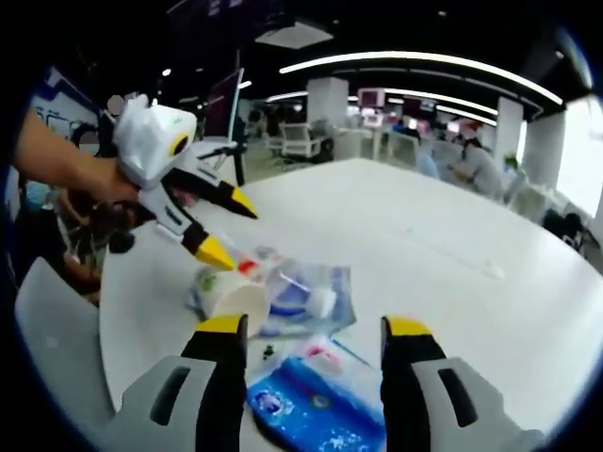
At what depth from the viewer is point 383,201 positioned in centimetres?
52.5

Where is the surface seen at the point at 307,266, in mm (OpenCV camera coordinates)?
(-4, 55, 290)

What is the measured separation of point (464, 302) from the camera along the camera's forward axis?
220 mm

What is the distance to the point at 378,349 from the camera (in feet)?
0.60

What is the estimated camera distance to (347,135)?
3.21 metres

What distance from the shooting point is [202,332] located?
0.08 meters

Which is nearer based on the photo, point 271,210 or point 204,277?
point 204,277

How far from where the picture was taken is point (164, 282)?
0.837 feet

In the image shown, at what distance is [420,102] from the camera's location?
2.32 metres

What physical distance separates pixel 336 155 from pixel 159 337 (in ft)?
11.98

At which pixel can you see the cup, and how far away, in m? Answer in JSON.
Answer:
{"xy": [230, 299], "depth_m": 0.165}

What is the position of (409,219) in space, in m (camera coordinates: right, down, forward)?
(0.237, -0.022, 0.435)

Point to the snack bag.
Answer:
(316, 407)

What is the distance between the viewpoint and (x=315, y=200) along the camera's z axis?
52.5 cm

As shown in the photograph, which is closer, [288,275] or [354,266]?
[288,275]

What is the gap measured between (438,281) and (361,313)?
0.15 meters

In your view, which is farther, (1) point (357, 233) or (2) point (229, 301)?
(1) point (357, 233)

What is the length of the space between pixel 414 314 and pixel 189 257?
14.66 inches

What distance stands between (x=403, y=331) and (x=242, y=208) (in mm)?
216
